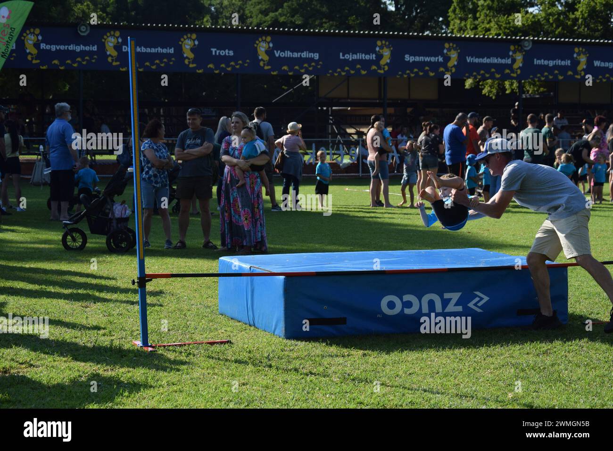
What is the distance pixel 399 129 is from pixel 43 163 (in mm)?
15741

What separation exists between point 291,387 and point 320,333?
1.43m

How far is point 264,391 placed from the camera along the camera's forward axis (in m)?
5.27

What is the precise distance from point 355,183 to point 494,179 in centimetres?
1012

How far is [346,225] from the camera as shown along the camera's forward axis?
15.1 metres

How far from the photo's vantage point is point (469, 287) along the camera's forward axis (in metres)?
7.07

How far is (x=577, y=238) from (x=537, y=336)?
0.90 m

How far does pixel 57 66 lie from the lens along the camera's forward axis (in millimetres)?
26125

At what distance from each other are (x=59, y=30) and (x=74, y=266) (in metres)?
17.7

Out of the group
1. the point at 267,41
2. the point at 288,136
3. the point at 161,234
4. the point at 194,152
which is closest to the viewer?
the point at 194,152

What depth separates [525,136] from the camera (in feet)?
57.9

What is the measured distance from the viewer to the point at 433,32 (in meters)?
59.6

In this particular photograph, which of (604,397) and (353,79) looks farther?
(353,79)

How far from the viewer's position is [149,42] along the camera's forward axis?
26578 millimetres

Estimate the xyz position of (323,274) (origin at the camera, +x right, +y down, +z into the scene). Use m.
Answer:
(0.14, 0.41, 6.70)

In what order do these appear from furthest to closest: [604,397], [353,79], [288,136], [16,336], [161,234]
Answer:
[353,79], [288,136], [161,234], [16,336], [604,397]

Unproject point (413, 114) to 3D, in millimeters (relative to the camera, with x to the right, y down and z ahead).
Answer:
(4987, -5151, 37750)

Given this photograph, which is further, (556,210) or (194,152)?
(194,152)

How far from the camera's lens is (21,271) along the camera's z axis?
989cm

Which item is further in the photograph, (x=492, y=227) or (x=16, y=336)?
(x=492, y=227)

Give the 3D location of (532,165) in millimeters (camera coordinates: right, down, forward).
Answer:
(1940, -519, 6984)

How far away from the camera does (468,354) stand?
629cm

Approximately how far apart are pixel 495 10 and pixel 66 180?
139 feet
